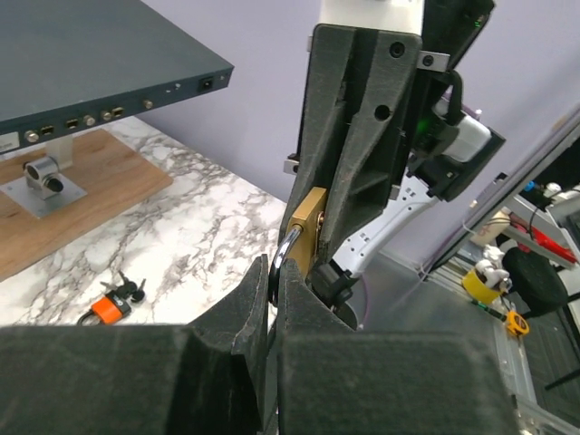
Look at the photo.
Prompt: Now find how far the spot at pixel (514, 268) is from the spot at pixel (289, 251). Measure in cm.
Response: approximately 171.3 centimetres

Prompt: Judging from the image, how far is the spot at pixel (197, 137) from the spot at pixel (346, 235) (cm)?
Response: approximately 84.1 centimetres

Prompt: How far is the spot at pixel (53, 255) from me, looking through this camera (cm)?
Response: approximately 59.2 centimetres

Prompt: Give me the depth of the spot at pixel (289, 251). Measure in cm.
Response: approximately 14.7 centimetres

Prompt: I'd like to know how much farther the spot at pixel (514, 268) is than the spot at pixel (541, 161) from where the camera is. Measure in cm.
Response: approximately 85.6 centimetres

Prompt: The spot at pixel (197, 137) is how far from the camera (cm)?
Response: approximately 94.8 centimetres

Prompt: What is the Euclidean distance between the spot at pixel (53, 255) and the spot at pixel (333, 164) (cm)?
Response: approximately 58.3 centimetres

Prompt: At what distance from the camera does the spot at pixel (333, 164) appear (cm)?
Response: approximately 20.4 centimetres

